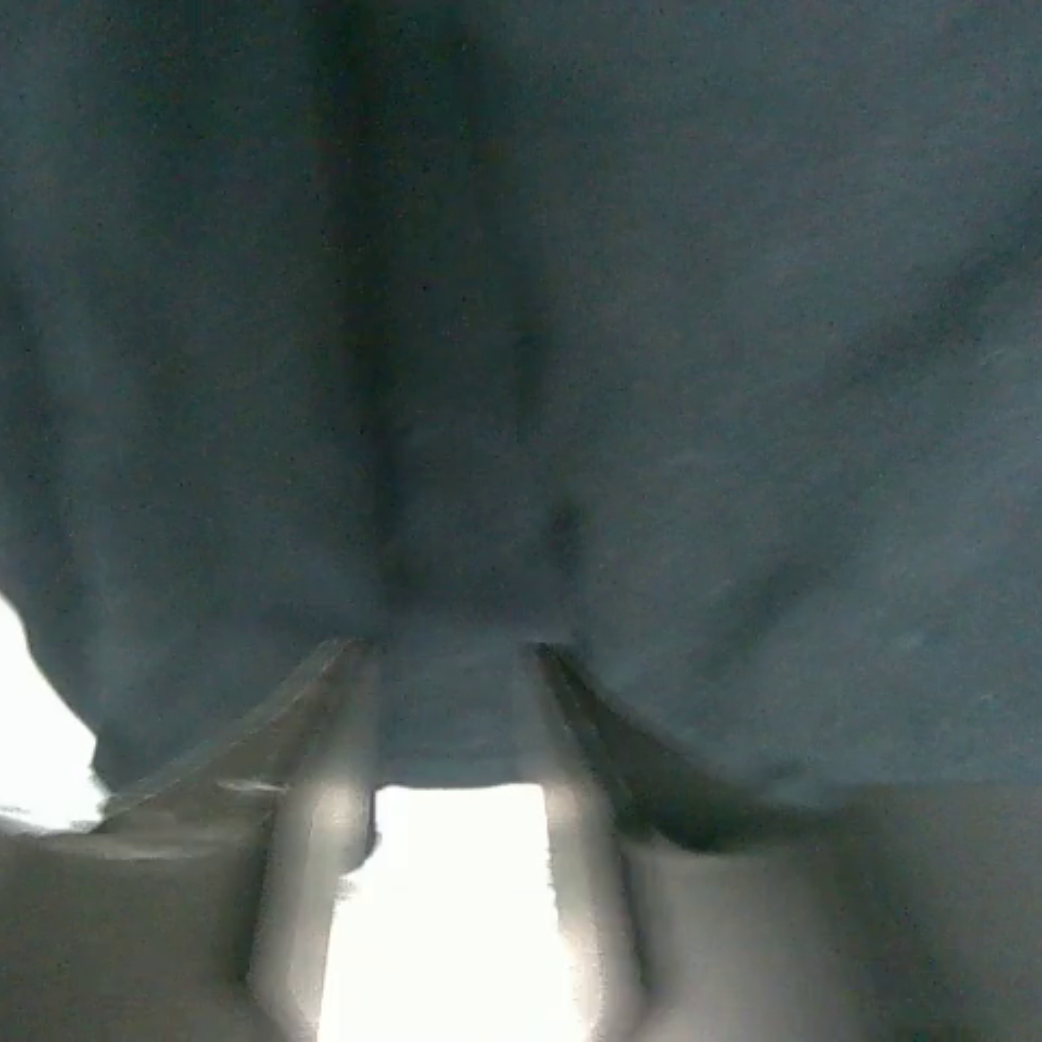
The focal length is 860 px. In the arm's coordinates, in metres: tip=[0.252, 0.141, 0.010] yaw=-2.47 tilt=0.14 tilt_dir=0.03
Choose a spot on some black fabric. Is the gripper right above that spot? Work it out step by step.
Black fabric: pixel (687, 341)
Where the gripper would land: (445, 604)
Error right in the image ≈ 0.034 m
Error up in the image ≈ 0.056 m
Image right, in the arm's axes = (cos(yaw), sin(yaw)) = (cos(-2.47), sin(-2.47)) = (-0.783, -0.622)
Image up, in the arm's axes = (-sin(yaw), cos(yaw)) = (0.622, -0.783)
Move = error right * image right + error up * image up = 0.034 * (-0.783, -0.622) + 0.056 * (0.622, -0.783) = (0.008, -0.065) m
New position = tip + move = (0.252, 0.141) + (0.008, -0.065) = (0.260, 0.076) m
Distance to move = sqrt(0.008^2 + (-0.065)^2) = 0.065 m
Lined up (within 0.02 m)? 0.065 >= 0.02, so no
